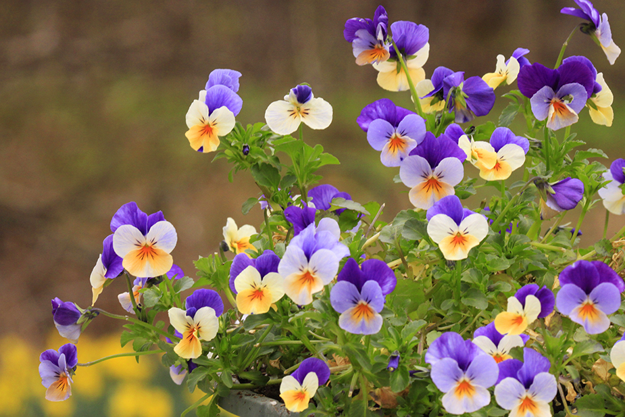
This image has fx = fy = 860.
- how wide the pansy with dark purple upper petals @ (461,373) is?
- 0.042 m
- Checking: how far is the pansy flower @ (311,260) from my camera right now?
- 0.450 m
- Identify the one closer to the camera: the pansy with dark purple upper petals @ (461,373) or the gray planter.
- The pansy with dark purple upper petals
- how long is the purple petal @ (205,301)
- 0.022 m
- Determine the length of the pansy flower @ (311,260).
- 0.047 m
